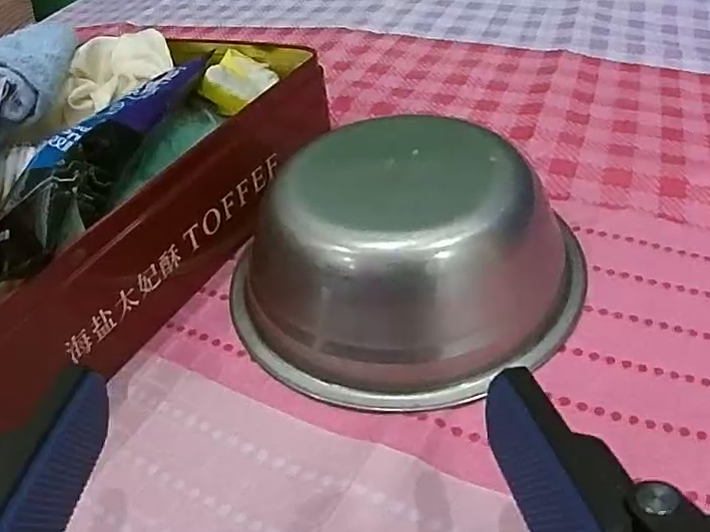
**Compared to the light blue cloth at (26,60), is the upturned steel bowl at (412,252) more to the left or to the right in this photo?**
Right

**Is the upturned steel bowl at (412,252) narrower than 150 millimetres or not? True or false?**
True

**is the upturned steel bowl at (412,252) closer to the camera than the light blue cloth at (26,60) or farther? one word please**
Closer

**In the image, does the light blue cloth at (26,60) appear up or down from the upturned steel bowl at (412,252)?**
Up

